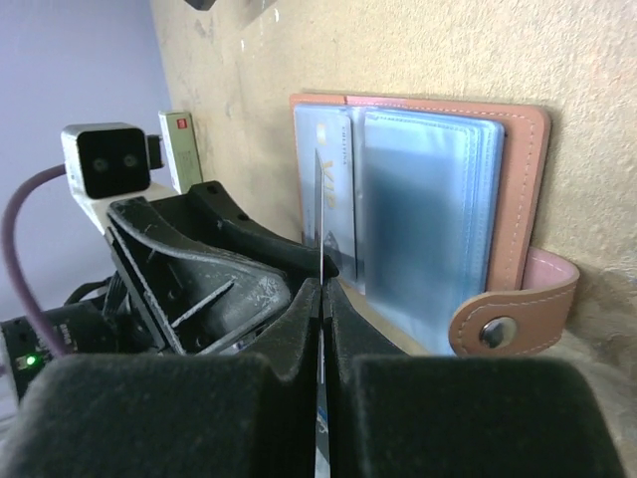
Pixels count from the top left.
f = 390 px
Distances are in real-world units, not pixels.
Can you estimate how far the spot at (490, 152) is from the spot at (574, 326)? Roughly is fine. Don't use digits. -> Six centimetres.
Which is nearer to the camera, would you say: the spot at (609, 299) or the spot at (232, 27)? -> The spot at (609, 299).
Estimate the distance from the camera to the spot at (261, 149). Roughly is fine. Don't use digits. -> Thirty-one centimetres.
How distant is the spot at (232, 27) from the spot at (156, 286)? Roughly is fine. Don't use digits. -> Twenty-two centimetres.
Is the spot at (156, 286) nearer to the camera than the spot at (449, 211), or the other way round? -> The spot at (449, 211).
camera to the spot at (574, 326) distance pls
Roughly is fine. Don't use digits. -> Eleven centimetres.
